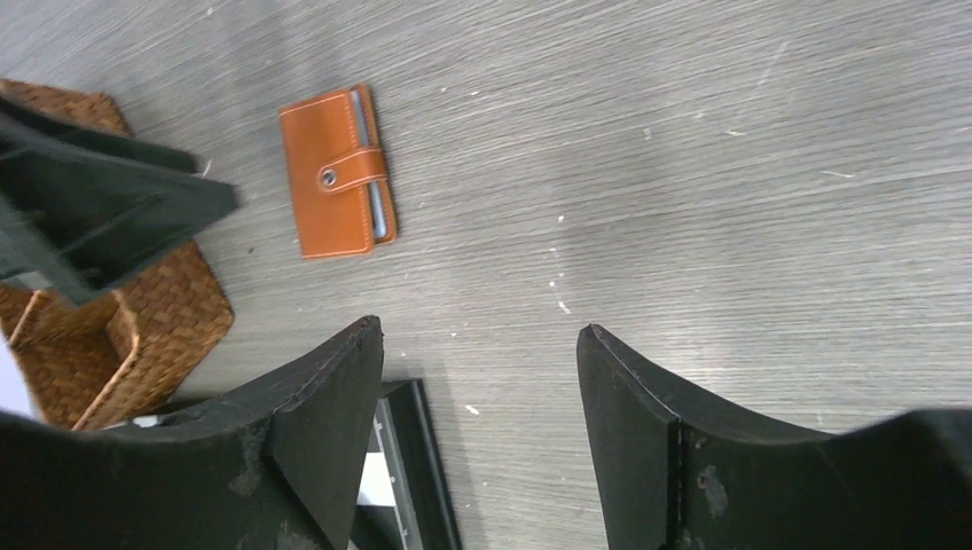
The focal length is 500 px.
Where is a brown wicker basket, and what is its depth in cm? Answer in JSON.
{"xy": [109, 352], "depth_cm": 50.3}
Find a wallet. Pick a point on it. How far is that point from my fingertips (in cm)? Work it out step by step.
Where the fingertips would meet: pixel (478, 333), depth: about 14.9 cm
Wallet: pixel (332, 148), depth: about 31.8 cm
Ahead = object depth - fingertip depth = 31.8 - 14.9 = 16.9 cm
Right of the fingertips: about -9.7 cm
Down from the fingertips: about -10.0 cm
Distance = sqrt(ahead^2 + right^2 + down^2) = sqrt(16.9^2 + (-9.7)^2 + (-10.0)^2) = 21.9 cm
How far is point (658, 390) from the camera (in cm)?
9.2
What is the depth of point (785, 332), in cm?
23.9
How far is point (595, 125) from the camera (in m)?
0.265
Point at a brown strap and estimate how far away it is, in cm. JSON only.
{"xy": [359, 169], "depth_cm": 31.0}
